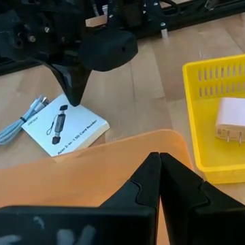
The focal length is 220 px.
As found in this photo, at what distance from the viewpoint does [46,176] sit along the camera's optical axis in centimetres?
23.2

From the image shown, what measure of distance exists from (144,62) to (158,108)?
123 millimetres

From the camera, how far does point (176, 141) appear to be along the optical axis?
196 mm

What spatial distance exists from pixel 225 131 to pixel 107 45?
157mm

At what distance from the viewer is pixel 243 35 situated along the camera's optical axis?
1.230 ft

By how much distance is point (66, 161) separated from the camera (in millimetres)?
217

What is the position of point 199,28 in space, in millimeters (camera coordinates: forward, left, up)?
(428, -154, 188)

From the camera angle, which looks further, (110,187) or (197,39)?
(197,39)

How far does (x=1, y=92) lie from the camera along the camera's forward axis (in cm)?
47.0

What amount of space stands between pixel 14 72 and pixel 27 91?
10.4 cm

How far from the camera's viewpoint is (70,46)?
0.870 feet

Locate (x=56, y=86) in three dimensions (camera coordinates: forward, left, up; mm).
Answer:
(428, 125, 69)

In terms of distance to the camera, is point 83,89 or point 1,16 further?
point 83,89

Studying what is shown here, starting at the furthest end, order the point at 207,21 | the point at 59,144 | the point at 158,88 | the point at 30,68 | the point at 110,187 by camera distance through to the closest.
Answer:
the point at 30,68 → the point at 207,21 → the point at 158,88 → the point at 59,144 → the point at 110,187

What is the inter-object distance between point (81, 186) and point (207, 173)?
0.136 metres

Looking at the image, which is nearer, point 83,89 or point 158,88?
point 83,89

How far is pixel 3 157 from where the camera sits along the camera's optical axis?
33.9 centimetres

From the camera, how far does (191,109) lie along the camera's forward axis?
0.219m

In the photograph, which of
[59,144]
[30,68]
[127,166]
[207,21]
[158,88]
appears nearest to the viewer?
[127,166]

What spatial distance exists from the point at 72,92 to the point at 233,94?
0.718ft

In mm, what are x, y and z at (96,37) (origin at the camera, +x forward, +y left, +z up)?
(241, 28, 92)

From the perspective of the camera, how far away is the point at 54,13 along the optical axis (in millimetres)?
231

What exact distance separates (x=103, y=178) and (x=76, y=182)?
0.030 metres
